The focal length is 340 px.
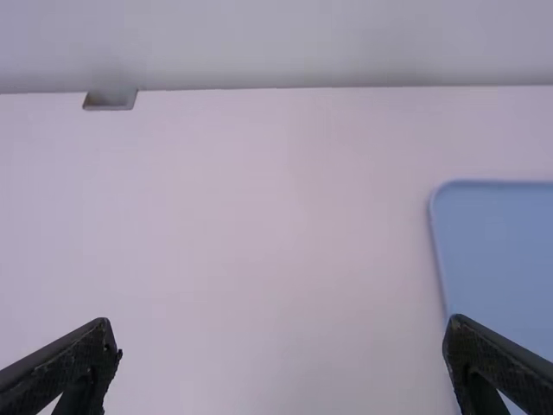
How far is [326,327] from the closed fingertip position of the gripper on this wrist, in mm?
202

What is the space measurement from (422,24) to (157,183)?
1.078ft

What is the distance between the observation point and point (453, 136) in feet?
1.208

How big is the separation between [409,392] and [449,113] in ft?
0.971

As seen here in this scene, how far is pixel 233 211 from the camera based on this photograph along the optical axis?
1.106 ft

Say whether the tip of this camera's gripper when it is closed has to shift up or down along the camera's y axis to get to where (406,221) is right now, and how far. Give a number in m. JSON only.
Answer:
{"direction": "up", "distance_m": 0.025}

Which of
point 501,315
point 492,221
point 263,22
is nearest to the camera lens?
point 501,315

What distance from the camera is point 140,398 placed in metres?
0.264

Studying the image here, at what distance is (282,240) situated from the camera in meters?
0.320

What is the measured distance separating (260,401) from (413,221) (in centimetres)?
20.8

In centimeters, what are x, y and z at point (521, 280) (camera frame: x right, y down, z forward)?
(21.3, 6.0, 29.3)

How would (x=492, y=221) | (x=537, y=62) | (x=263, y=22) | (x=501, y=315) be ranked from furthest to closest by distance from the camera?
(x=537, y=62) → (x=263, y=22) → (x=492, y=221) → (x=501, y=315)

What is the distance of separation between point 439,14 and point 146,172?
350 millimetres

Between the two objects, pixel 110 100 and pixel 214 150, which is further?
pixel 110 100

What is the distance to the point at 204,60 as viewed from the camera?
1.333 ft

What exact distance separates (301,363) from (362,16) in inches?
13.55

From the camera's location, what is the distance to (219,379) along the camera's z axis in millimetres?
268

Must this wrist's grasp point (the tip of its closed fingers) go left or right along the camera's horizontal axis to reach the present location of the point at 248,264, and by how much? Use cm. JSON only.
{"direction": "left", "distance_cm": 2.7}

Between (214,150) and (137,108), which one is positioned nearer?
(214,150)

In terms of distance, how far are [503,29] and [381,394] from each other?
0.388 meters

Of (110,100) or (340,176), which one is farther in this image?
(110,100)

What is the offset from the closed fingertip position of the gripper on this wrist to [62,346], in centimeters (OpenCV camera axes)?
(-4.9, -0.5, -2.0)

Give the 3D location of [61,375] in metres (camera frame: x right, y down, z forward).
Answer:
(-0.047, 0.036, 0.073)

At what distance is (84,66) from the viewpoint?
0.418 m

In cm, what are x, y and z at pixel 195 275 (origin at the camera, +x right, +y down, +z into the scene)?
(-7.5, 5.8, 30.8)

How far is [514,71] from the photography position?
406 millimetres

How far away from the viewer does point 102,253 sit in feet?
1.055
